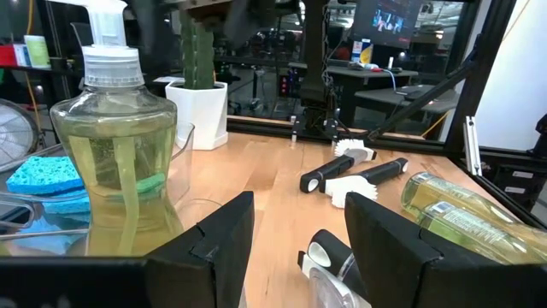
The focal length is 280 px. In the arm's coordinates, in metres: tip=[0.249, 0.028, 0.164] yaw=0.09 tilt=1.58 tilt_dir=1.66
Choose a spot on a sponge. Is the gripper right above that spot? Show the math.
Sponge: at (46, 175)
Where the gripper would land: below the image
Offset right in the image ≈ -0.265 m
Offset up in the image ≈ 0.191 m
Image right, in the arm's axes = (cos(yaw), sin(yaw)) = (cos(0.09), sin(0.09)) = (0.996, 0.090)
Image up, in the arm's axes = (-sin(yaw), cos(yaw)) = (-0.090, 0.996)
Move = offset right × image right + offset up × image up = -0.265 × (0.996, 0.090) + 0.191 × (-0.090, 0.996) = (-0.281, 0.166) m
Target = tip + move = (0.249, 0.028) + (-0.281, 0.166) = (-0.032, 0.194) m
Length of the move = √((-0.281)² + 0.166²) = 0.326 m
Lined up (within 0.02 m)? 0.326 ≥ 0.02, so no
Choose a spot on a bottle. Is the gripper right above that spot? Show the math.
Bottle: at (114, 123)
Where the gripper would land: below the image
Offset right in the image ≈ -0.095 m
Offset up in the image ≈ 0.044 m
Image right, in the arm's axes = (cos(yaw), sin(yaw)) = (cos(0.09), sin(0.09)) = (0.996, 0.090)
Image up, in the arm's axes = (-sin(yaw), cos(yaw)) = (-0.090, 0.996)
Move = offset right × image right + offset up × image up = -0.095 × (0.996, 0.090) + 0.044 × (-0.090, 0.996) = (-0.099, 0.035) m
Target = tip + move = (0.249, 0.028) + (-0.099, 0.035) = (0.150, 0.063) m
Length of the move = √((-0.099)² + 0.035²) = 0.105 m
Lined up (within 0.02 m)? 0.105 ≥ 0.02, so no
